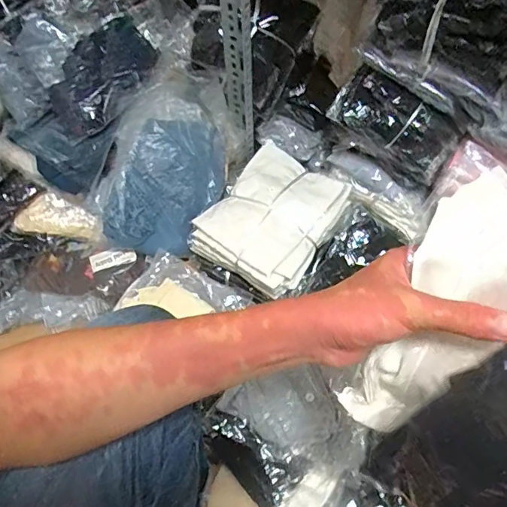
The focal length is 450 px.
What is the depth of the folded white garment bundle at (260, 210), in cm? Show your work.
Opposite edges: (299, 163), (229, 271)
Real size ~ 25.8 cm
Apparent size = sqrt((299 - 229)**2 + (271 - 163)**2) = 129 px
Depth = focal length * real size / apparent size = 450 * 25.8 / 129 = 90.0 cm
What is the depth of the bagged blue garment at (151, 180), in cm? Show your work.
Opposite edges: (155, 85), (155, 253)
Real size ~ 34.7 cm
Apparent size = 253 - 85 = 168 px
Depth = focal length * real size / apparent size = 450 * 34.7 / 168 = 92.9 cm
